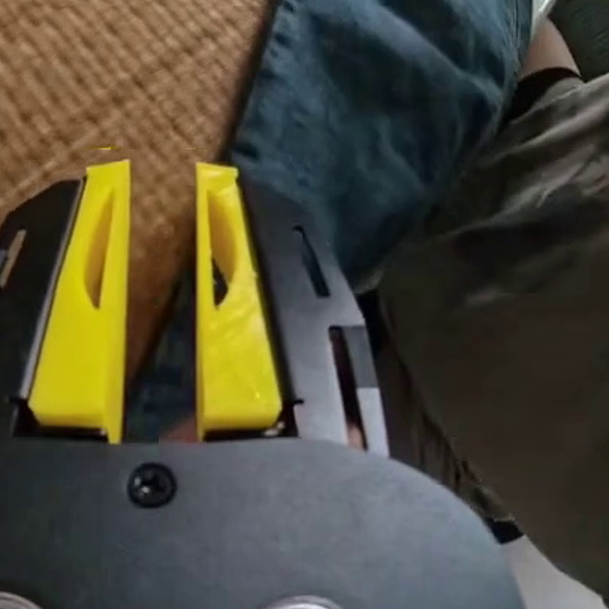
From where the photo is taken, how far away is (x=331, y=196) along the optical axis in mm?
285

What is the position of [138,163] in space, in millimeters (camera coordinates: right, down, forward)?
(-95, -80, 222)

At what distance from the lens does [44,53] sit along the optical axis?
0.193 meters

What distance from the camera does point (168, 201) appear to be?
0.770 feet

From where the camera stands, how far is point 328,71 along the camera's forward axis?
27.7 cm

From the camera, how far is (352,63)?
28.7 centimetres

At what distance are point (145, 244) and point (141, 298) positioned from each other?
3.2cm

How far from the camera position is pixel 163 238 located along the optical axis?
23.5 centimetres

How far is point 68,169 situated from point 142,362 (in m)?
0.122

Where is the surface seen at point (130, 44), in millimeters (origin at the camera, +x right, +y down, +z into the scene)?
(-106, -165, 218)

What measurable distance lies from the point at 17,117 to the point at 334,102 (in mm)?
218

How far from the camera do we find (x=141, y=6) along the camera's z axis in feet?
0.717

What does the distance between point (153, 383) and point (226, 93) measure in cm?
18.8

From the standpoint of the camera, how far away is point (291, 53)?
260 millimetres

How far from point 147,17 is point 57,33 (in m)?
0.064

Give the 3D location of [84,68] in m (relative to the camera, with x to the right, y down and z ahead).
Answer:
(-0.133, -0.143, 0.206)

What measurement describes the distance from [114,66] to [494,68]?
14.38 inches

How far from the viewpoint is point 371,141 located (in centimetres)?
30.0
